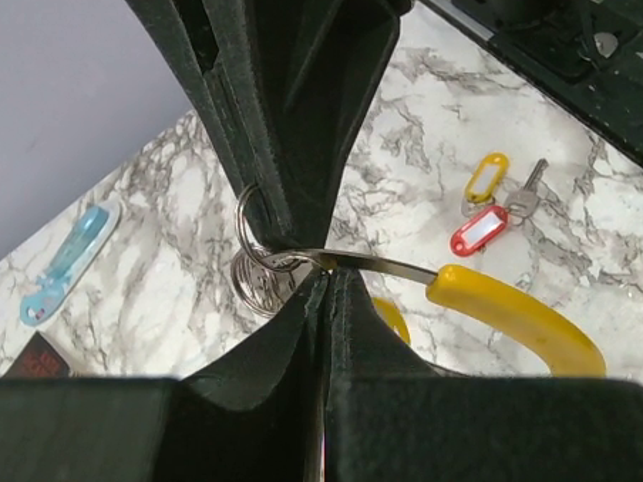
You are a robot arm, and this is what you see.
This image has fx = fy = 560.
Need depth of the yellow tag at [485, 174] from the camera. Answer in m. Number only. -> 0.431
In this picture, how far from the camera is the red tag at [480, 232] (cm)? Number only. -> 40.5
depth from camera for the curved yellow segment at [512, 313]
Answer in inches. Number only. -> 6.6
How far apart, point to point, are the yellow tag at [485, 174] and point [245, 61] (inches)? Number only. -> 13.1
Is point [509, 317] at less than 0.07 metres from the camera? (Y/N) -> N
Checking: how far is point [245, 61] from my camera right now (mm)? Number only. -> 133
